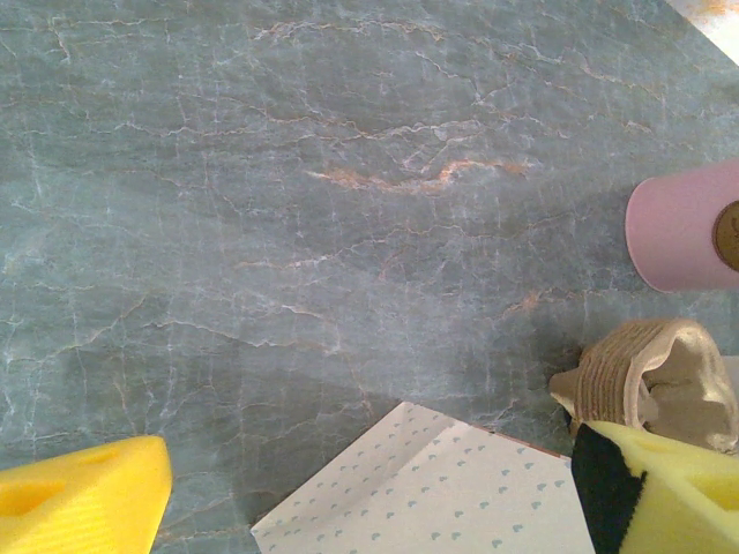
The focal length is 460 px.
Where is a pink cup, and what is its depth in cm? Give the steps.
Pixel: (681, 216)
Edge pixels: (682, 173), (682, 290)
Size in the image = 290 - 173 = 117 px
Actual size ≈ 9.7 cm
Distance = focal length × actual size / size in the image = 460 × 9.7 / 117 = 38.1 cm
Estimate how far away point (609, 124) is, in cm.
39.4
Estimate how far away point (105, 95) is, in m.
0.22
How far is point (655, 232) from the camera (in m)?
0.37
